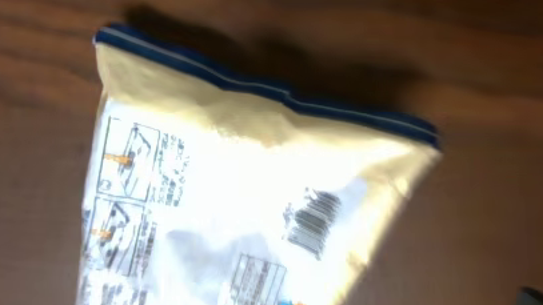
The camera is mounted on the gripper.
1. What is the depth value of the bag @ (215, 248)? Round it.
17 centimetres
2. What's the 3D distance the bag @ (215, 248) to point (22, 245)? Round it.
11 centimetres
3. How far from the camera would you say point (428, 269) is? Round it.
20 centimetres
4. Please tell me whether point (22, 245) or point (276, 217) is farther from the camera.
point (22, 245)
